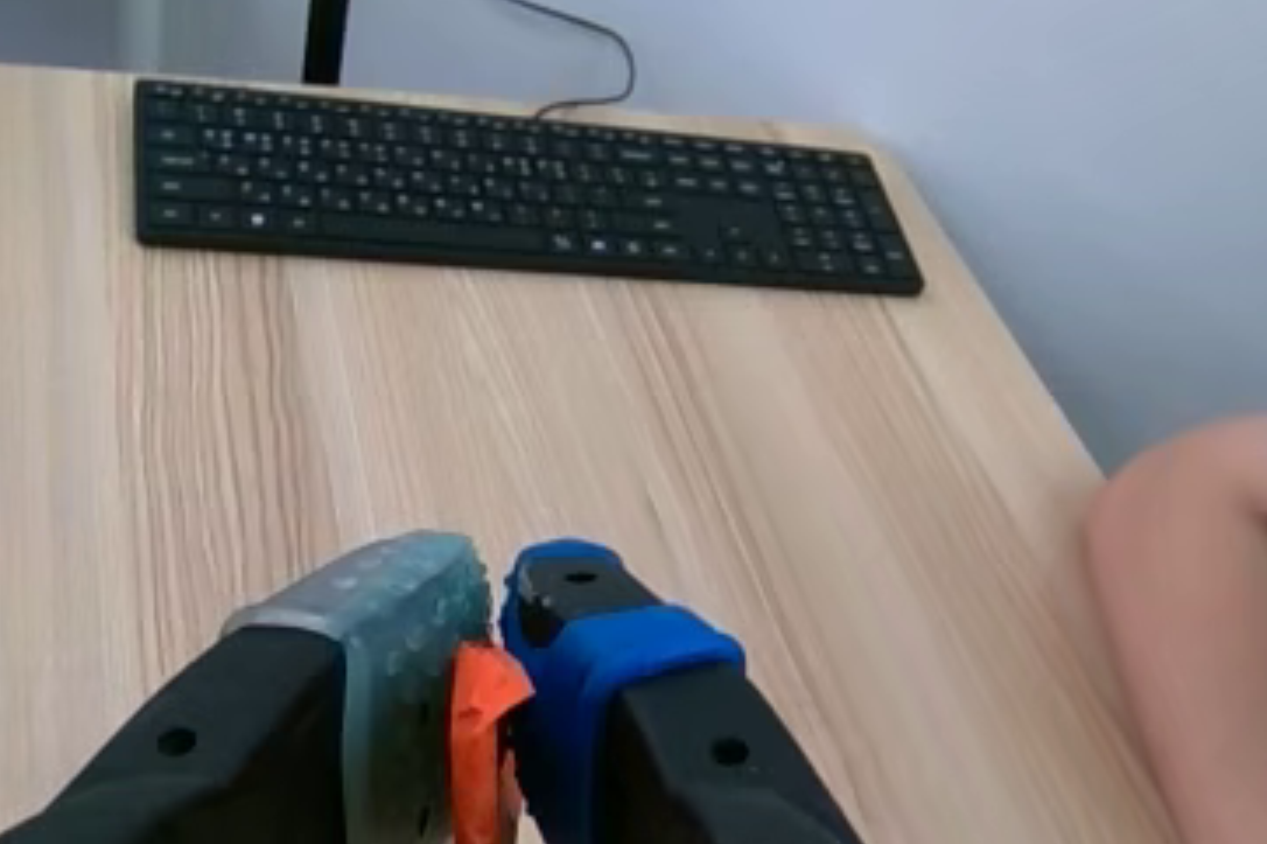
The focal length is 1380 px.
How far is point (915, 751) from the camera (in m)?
0.551
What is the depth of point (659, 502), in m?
0.609
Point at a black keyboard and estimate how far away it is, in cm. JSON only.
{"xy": [243, 169], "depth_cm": 66.4}
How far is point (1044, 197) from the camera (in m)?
0.819
